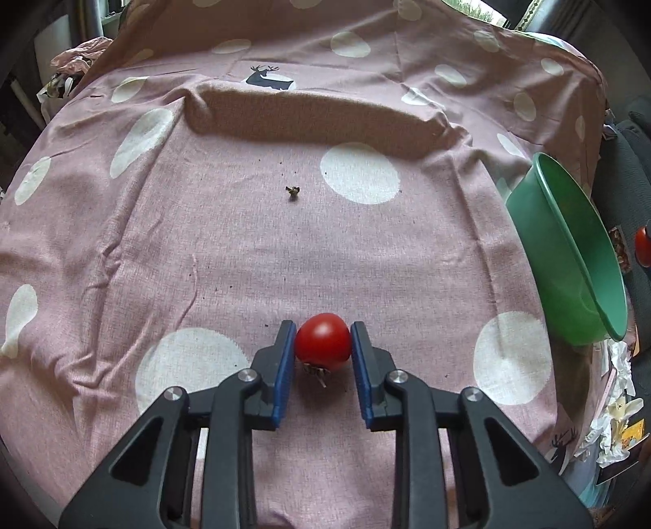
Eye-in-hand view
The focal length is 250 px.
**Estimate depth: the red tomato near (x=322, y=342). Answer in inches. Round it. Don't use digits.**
four inches

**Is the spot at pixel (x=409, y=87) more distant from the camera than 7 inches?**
yes

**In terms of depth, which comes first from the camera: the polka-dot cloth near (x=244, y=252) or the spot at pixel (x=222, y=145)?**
the polka-dot cloth near (x=244, y=252)

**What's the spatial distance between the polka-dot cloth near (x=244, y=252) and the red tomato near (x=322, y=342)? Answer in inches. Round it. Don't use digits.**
three inches

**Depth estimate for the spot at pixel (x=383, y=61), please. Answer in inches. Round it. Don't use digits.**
eleven inches

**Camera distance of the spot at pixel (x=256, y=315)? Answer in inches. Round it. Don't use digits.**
five inches

